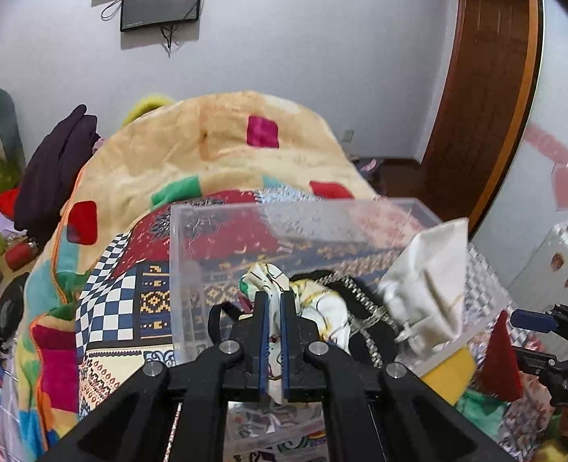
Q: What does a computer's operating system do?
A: It manages the computer's hardware and lets other programs run on it.
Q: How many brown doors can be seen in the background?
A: One
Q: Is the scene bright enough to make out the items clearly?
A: Yes, the room is evenly lit and the main items are easy to make out.
Q: Camera-to-spot at pixel (x=435, y=170) range in mm? No need to be exact. Number only.
A: 1872
Q: How much farther off is the beige quilt @ (x=217, y=153) than the floral white cloth @ (x=318, y=307) in mm? No need to be exact. Number only.
A: 401
Q: Determine whether the spot at pixel (x=256, y=273) is positioned farther from the camera than the black patterned cloth @ (x=362, y=299). (yes/no)
A: no
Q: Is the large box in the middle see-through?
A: Yes, it is
